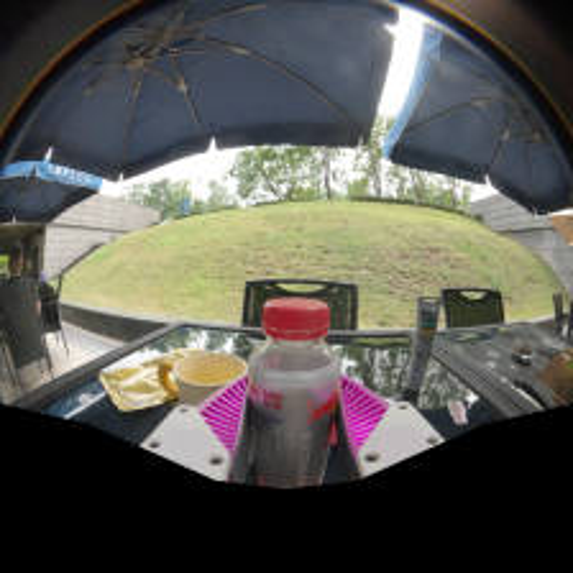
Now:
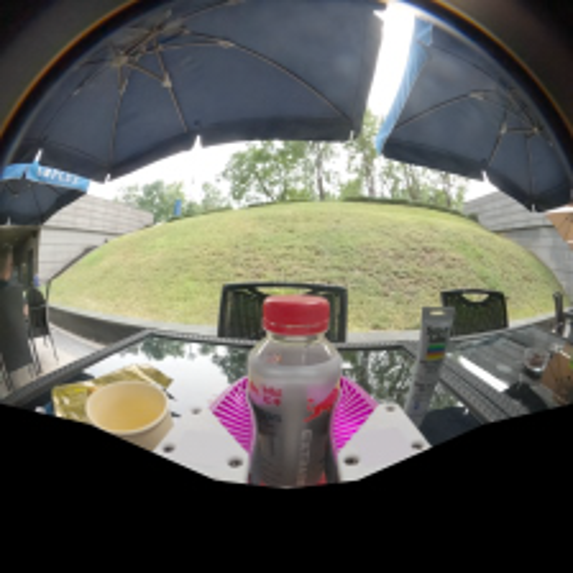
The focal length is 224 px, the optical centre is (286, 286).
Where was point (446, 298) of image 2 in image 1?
[446, 295]
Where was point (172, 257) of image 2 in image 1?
[183, 254]
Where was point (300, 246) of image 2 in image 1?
[309, 245]
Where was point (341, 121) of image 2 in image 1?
[351, 127]
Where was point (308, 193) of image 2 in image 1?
[315, 191]
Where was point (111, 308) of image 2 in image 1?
[121, 304]
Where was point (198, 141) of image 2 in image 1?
[213, 144]
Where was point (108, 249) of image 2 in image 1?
[116, 246]
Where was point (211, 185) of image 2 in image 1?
[217, 183]
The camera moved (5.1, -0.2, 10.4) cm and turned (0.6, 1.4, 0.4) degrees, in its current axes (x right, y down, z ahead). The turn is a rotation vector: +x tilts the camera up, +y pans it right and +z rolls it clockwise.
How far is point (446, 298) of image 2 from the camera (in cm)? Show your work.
In image 1: (446, 295)
Lens distortion: too large to triangulate
Depth by eye ≈ 71.4 cm
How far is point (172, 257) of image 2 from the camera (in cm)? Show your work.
In image 1: (183, 254)
Lens distortion: too large to triangulate
Depth by eye ≈ 376.2 cm
